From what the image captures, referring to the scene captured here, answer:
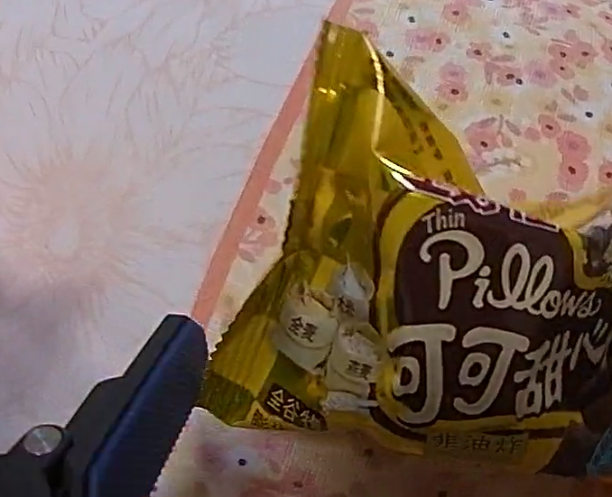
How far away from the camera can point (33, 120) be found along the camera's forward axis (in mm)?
164

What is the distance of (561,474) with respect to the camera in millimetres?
105

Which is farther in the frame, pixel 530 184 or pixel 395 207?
pixel 530 184

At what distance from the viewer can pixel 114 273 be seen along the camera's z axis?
0.146m

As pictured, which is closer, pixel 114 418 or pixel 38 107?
pixel 114 418

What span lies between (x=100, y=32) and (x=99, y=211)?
0.219ft

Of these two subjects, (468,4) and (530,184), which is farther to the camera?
(468,4)

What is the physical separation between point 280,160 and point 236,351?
0.207 ft

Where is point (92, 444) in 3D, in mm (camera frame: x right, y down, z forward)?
(-34, 31, 78)

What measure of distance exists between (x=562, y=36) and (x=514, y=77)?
27mm

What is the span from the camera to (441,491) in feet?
0.400

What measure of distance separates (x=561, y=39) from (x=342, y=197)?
0.117 meters

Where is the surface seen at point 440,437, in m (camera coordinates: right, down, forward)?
(0.024, 0.037, 0.099)

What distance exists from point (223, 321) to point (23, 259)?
0.065 metres

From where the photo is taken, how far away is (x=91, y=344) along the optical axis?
0.140 meters

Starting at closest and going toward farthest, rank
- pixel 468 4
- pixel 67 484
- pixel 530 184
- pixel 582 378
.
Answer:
pixel 67 484 < pixel 582 378 < pixel 530 184 < pixel 468 4

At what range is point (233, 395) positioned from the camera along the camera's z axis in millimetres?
110

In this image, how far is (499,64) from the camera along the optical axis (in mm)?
156

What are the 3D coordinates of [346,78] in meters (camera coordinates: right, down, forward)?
(0.006, -0.028, 0.090)

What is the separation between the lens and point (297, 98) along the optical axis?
0.158 m

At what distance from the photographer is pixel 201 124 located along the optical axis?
0.158 meters

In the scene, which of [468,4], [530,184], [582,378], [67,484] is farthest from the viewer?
[468,4]
